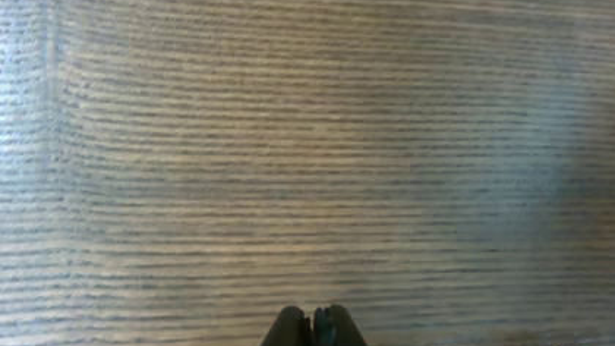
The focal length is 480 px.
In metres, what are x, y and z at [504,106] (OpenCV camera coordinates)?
(0.055, -0.019, 0.130)

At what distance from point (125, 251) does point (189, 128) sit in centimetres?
3.4

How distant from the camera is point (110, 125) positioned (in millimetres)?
114

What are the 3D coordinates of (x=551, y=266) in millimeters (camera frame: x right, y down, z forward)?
(73, 28, 140)

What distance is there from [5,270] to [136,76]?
5.6cm

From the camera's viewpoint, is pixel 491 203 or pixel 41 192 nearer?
pixel 41 192

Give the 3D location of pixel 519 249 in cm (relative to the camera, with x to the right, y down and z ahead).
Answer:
(6.2, 2.2, 13.7)

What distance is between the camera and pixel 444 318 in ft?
0.448

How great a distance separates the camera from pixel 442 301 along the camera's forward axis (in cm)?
13.5

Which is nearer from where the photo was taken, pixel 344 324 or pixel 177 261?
pixel 344 324

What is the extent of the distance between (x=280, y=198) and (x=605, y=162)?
0.097m

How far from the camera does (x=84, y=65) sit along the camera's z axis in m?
0.111

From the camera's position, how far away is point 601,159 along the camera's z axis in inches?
5.42

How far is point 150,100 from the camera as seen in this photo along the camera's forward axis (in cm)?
11.5

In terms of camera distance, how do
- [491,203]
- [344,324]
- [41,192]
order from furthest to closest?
[491,203]
[41,192]
[344,324]

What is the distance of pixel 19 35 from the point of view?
0.108m

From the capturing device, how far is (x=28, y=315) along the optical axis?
0.117 meters

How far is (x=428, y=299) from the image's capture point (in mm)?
135

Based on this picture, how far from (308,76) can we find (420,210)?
0.156ft

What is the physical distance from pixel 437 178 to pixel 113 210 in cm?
8.4

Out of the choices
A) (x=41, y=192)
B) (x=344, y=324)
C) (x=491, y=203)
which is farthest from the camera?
(x=491, y=203)

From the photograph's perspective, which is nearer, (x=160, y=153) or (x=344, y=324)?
(x=344, y=324)

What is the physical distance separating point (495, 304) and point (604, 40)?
0.082 metres
